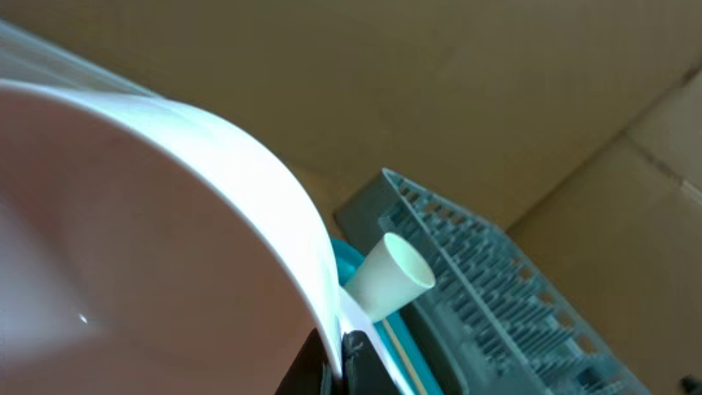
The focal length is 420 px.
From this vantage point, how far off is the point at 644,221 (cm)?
106.8 cm
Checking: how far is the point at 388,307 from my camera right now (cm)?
45.9 cm
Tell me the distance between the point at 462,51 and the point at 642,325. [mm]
821 mm
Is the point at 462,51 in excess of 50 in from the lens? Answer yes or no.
no
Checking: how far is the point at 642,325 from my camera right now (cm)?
102.1 cm
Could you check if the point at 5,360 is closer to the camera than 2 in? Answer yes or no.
no
